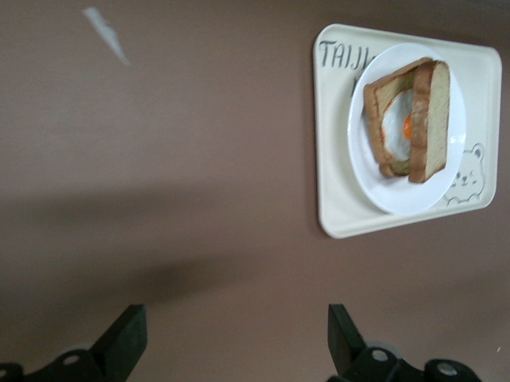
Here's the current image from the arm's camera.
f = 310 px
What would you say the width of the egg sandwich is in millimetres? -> 93 mm
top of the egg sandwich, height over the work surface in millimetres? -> 83 mm
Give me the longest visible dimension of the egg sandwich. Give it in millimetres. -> 140 mm
